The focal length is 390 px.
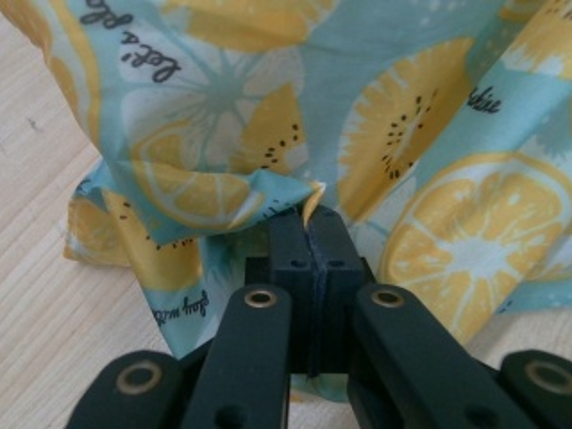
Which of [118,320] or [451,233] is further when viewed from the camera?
[118,320]

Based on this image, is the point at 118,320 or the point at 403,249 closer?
the point at 403,249

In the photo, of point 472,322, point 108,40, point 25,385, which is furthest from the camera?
point 25,385

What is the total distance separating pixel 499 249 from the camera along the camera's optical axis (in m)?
0.096

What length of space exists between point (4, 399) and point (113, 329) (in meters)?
0.051

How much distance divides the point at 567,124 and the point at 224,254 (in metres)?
0.109

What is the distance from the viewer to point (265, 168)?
96 mm

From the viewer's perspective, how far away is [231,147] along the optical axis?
0.099 meters

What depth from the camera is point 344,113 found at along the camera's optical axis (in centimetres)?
11.7

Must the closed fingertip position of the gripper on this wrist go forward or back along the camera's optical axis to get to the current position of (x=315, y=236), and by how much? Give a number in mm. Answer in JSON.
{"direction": "back", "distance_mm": 23}

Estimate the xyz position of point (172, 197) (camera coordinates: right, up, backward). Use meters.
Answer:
(-0.026, 0.004, -0.087)

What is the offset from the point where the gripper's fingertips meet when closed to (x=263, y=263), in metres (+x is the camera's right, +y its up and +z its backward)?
(-0.008, -0.005, 0.021)

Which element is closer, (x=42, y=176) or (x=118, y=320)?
(x=118, y=320)

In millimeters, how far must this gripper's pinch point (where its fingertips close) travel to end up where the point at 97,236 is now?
84

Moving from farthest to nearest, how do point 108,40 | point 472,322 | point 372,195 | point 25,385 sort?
point 25,385 > point 372,195 > point 472,322 > point 108,40

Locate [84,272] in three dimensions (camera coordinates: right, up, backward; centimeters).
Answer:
(-8.6, -2.5, -15.9)

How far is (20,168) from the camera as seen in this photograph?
189 millimetres

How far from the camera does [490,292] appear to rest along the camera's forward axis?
0.095 meters

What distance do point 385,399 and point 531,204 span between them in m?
0.082

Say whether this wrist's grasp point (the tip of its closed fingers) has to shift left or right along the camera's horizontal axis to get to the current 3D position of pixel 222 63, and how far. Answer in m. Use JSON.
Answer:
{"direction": "left", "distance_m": 0.018}

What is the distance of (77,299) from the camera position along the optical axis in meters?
0.155

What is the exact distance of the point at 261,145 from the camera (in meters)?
0.105

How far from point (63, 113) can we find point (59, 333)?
116 millimetres

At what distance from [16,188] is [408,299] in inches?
7.70

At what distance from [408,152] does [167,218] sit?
8.3 centimetres

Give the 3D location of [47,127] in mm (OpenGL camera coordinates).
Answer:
(-127, 46, -197)

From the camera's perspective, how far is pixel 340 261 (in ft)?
0.265
